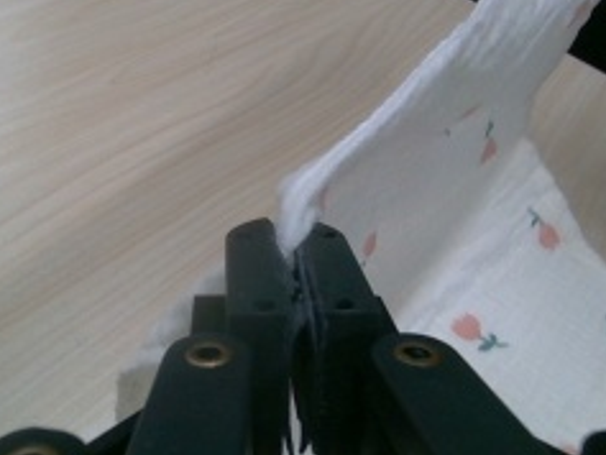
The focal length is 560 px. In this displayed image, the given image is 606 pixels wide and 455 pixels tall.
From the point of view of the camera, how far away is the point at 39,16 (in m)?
0.352

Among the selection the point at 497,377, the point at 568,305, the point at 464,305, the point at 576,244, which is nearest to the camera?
the point at 497,377

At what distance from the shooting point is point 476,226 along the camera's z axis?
335mm

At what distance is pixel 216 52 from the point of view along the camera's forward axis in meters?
0.383

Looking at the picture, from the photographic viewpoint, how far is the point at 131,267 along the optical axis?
25.0 centimetres

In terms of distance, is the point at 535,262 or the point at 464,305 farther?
the point at 535,262

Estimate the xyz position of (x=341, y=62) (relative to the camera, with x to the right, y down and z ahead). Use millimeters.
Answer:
(27, -123, 423)

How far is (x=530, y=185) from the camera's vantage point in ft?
1.227

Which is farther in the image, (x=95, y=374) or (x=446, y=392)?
(x=95, y=374)

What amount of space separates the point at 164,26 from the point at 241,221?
0.182 metres

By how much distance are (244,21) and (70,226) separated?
23.8cm

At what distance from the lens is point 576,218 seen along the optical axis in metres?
0.382

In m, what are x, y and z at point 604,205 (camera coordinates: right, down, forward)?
(0.200, -0.014, 0.400)

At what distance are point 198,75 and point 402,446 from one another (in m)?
0.333

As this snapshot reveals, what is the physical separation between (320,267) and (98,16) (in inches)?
13.72

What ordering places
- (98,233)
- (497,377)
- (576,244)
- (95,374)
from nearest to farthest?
(95,374), (98,233), (497,377), (576,244)

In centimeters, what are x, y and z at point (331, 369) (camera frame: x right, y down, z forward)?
(0.4, 2.0, 7.8)

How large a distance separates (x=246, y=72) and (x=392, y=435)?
1.126 feet

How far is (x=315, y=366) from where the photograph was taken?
79 millimetres

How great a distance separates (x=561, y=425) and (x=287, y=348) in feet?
0.780

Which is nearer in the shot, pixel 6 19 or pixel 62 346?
pixel 62 346

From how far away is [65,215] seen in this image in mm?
257

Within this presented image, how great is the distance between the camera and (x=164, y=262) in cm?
25.8
